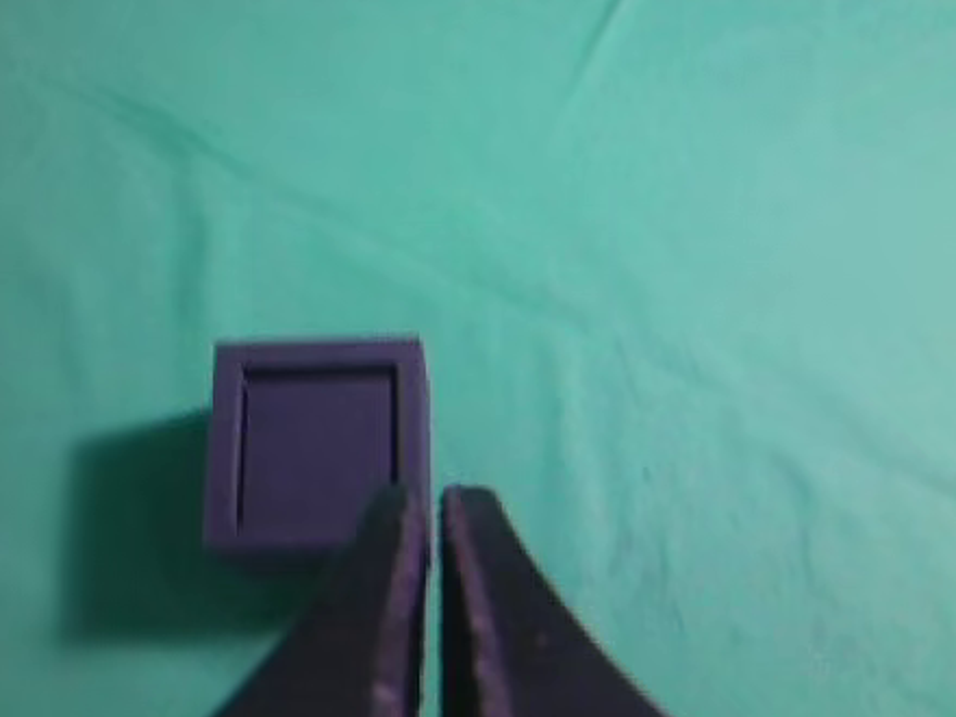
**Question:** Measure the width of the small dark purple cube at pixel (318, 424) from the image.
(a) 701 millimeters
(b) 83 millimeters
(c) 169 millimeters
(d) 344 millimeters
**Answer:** b

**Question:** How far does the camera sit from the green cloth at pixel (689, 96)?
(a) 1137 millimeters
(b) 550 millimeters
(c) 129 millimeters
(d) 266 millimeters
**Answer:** b

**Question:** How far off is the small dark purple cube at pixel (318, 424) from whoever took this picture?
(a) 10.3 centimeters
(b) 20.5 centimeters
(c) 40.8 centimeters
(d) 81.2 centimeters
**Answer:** c

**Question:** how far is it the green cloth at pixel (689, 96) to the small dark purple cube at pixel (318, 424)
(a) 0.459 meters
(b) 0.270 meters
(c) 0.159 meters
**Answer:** b

